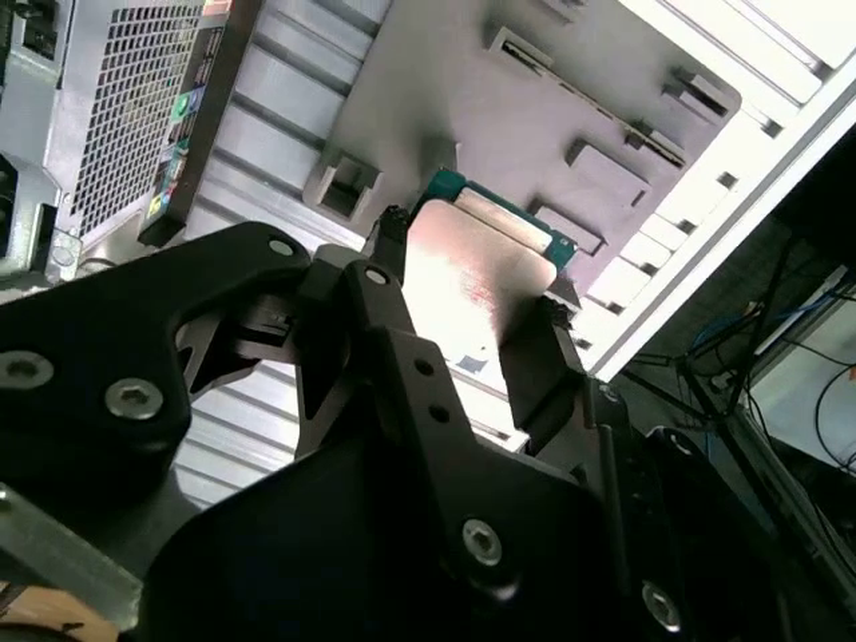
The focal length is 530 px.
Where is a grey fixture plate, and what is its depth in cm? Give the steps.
Pixel: (524, 134)
Edges: (366, 58), (660, 200)
Apparent span = sqrt((660 - 366)^2 + (200 - 58)^2) = 326 px
True span: about 21.6 cm
Distance from the camera = focal length * true span / apparent span = 530 * 21.6 / 326 = 35.1 cm
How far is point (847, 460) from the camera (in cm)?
147.5
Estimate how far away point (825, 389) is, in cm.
133.4
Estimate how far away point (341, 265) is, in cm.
11.9
